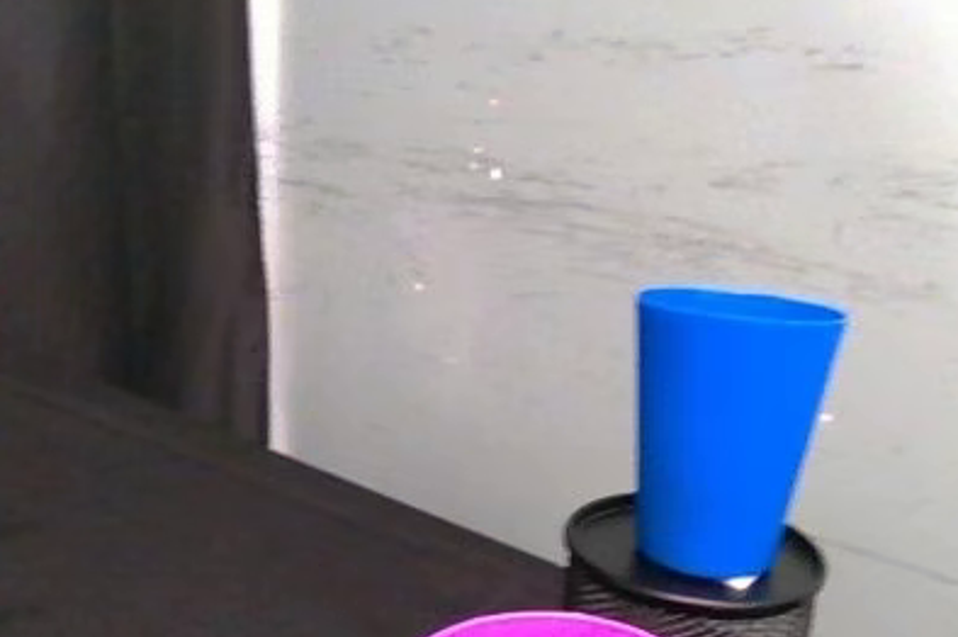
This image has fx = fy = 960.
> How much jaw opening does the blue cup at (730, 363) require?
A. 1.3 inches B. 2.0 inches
B
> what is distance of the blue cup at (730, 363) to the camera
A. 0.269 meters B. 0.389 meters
A
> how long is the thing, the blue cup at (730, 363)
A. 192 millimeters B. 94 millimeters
B
